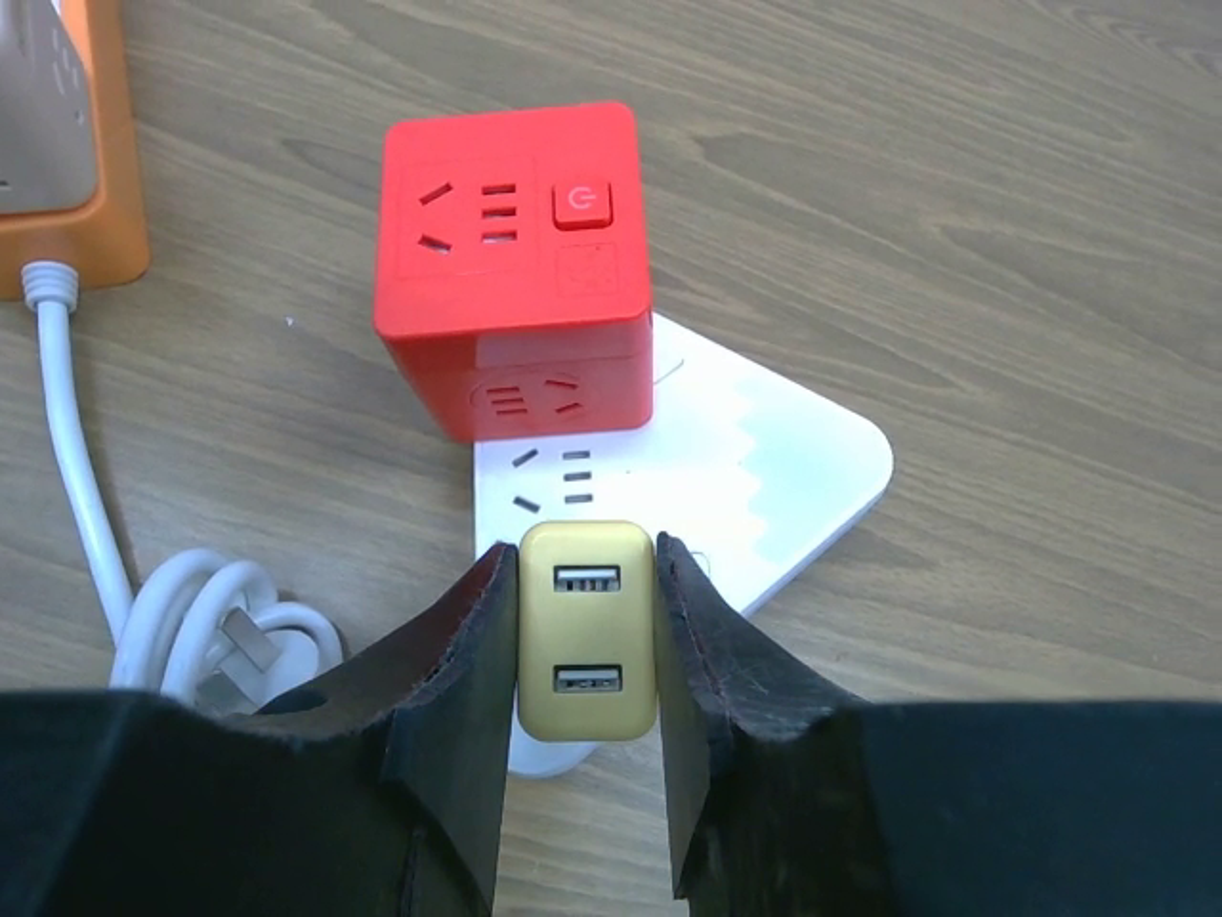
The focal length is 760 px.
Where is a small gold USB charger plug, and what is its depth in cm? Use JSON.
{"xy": [587, 583], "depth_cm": 13.7}
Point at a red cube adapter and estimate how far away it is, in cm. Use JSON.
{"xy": [510, 287], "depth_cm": 14.8}
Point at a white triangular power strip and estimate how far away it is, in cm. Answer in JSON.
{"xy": [749, 467], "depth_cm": 19.8}
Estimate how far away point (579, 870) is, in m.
0.20
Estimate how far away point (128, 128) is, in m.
0.23
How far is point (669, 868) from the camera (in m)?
0.20
